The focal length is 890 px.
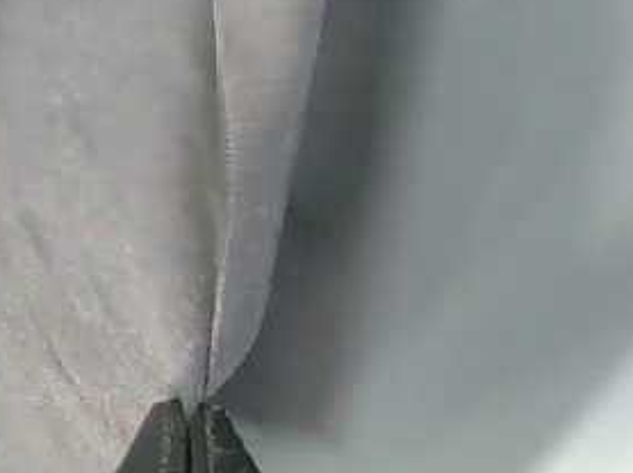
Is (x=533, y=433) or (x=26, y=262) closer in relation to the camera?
(x=533, y=433)

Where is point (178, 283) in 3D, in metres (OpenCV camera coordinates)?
(-0.046, 0.015, 0.290)

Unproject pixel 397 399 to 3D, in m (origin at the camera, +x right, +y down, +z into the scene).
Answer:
(0.025, 0.052, 0.284)

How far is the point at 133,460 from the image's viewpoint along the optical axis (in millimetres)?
110

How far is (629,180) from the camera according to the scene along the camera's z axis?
0.26m

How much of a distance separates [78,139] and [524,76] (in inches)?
5.79

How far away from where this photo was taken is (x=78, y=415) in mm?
312

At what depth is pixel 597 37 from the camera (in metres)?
0.26

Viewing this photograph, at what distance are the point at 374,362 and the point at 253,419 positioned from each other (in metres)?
0.05

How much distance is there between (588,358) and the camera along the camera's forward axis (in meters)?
0.26

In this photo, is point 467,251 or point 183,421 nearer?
point 183,421

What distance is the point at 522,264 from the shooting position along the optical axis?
0.27 metres

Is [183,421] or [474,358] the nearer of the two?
[183,421]

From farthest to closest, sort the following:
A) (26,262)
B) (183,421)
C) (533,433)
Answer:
(26,262) > (533,433) > (183,421)

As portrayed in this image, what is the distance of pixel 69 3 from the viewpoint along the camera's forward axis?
305 millimetres

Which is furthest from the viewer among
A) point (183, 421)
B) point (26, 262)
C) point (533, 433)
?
point (26, 262)

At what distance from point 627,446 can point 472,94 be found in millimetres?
110

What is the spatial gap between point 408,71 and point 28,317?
6.40 inches

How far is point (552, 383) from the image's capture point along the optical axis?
26.7 centimetres

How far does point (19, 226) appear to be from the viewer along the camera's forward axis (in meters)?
0.32

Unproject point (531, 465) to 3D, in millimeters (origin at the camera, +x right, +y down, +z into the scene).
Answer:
(64, 69, 271)

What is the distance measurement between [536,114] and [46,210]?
169 mm

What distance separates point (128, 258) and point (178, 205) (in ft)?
0.09
